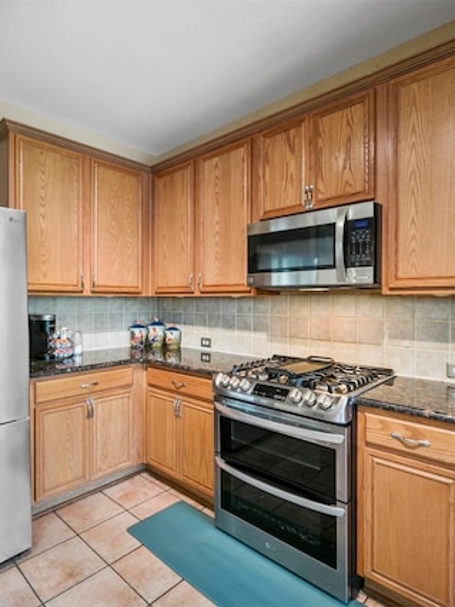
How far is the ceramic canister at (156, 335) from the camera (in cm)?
310.4
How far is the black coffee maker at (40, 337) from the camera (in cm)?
252.1
